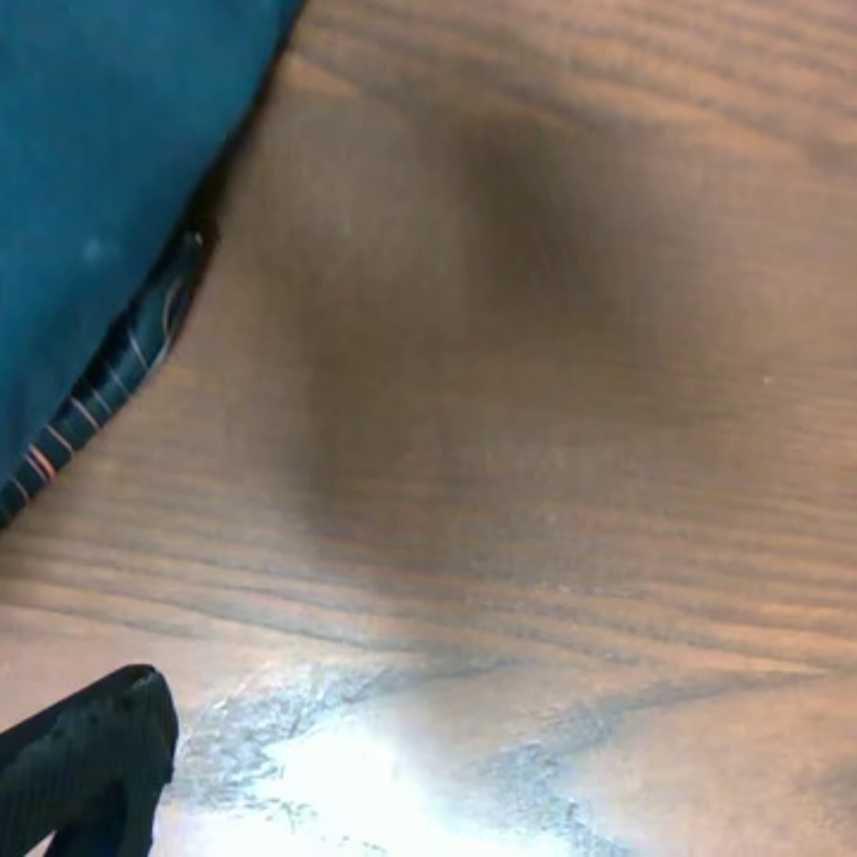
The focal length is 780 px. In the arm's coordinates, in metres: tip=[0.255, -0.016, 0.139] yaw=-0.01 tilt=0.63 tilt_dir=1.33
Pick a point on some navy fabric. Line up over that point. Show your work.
Navy fabric: at (1, 129)
Where the gripper would land: (454, 612)
Error right in the image ~ -0.109 m
Error up in the image ~ 0.112 m
Image right, in the arm's axes = (cos(yaw), sin(yaw)) = (cos(-0.01), sin(-0.01)) = (1.000, -0.010)
Image up, in the arm's axes = (-sin(yaw), cos(yaw)) = (0.010, 1.000)
Move = error right * image right + error up * image up = -0.109 * (1.000, -0.010) + 0.112 * (0.010, 1.000) = (-0.108, 0.113) m
Target = tip + move = (0.255, -0.016) + (-0.108, 0.113) = (0.147, 0.097) m
Length of the move = sqrt((-0.108)**2 + 0.113**2) = 0.156 m
Lined up before moving (within 0.02 m)? 0.156 >= 0.02, so no
